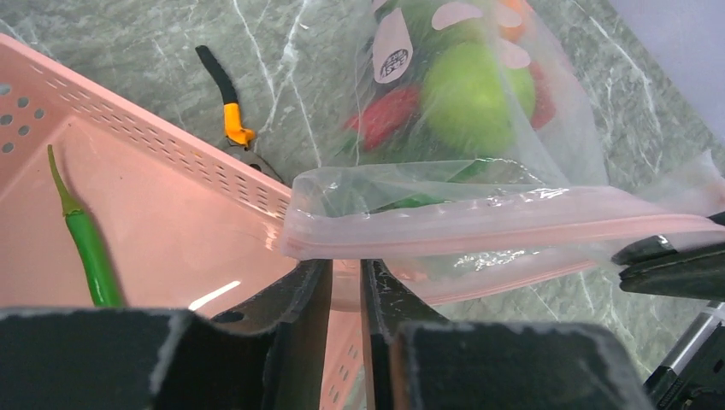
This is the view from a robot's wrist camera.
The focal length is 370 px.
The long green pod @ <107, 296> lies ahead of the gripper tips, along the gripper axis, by 27 millimeters.
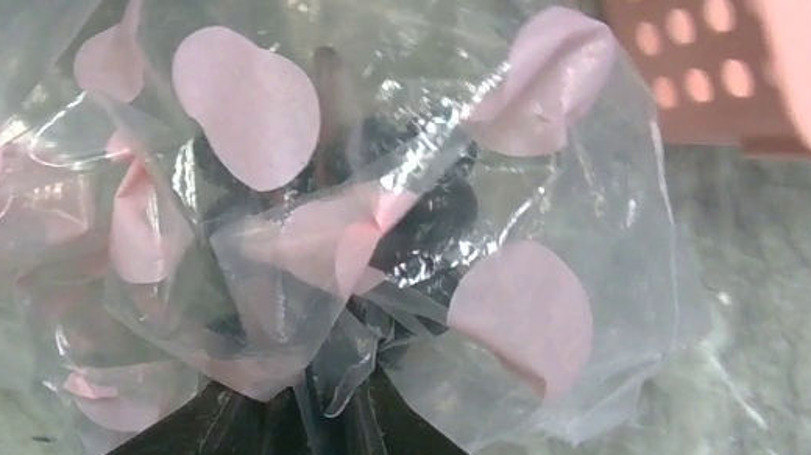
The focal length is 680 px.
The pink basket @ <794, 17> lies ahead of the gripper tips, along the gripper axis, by 29 millimeters.
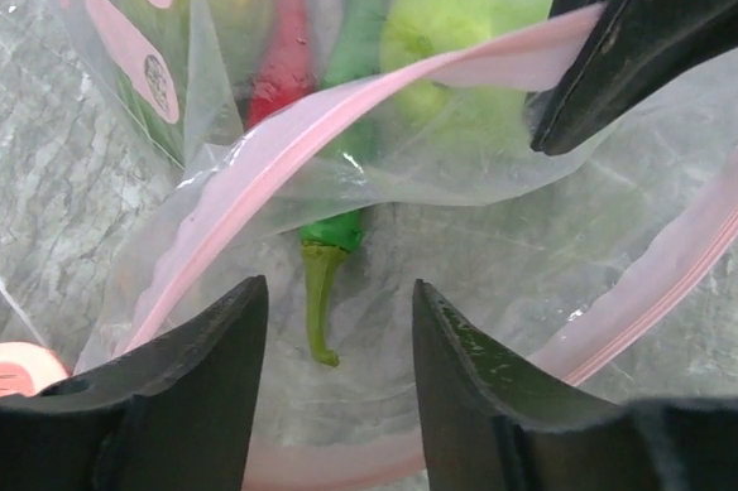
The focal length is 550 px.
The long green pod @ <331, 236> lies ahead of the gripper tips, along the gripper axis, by 44 millimeters.
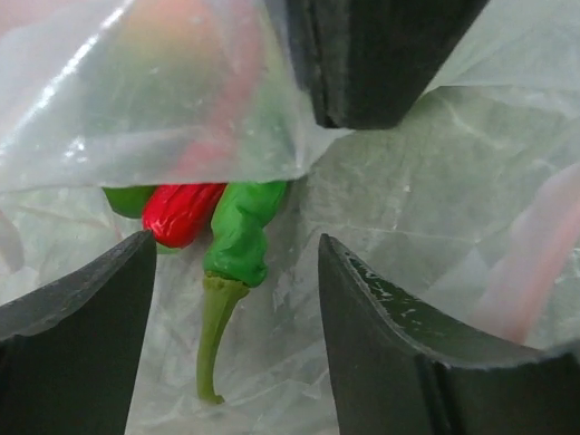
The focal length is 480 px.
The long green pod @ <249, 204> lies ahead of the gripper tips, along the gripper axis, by 30 millimeters.
